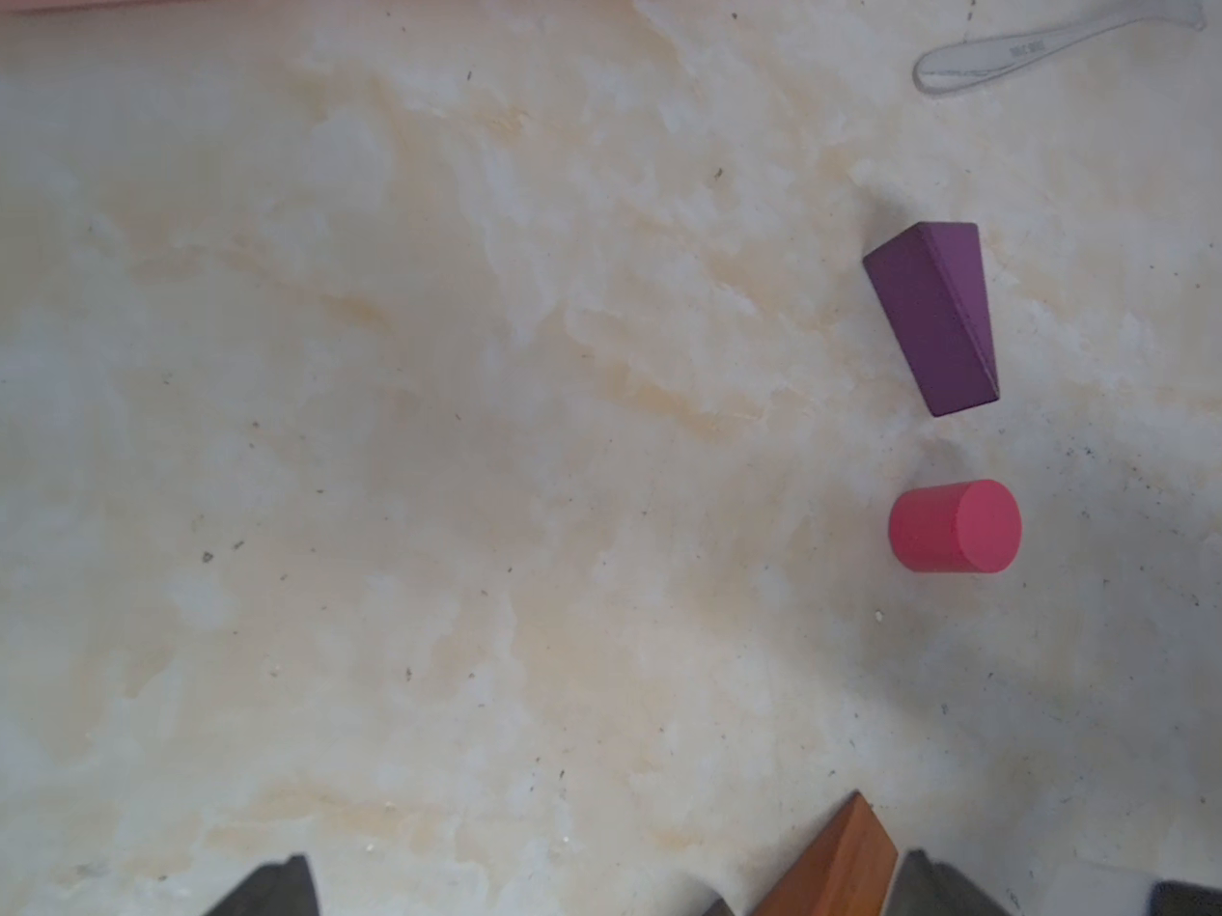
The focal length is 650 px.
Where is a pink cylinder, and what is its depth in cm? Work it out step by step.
Position in the image: (956, 523)
Edges: (955, 484), (955, 572)
Apparent size = 572 - 484 = 88 px
True size ≈ 2.8 cm
Depth = focal length · true size / apparent size = 650 · 2.8 / 88 = 20.7 cm
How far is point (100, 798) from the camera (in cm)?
15.9
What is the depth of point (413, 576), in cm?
18.6
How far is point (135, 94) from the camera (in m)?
0.169
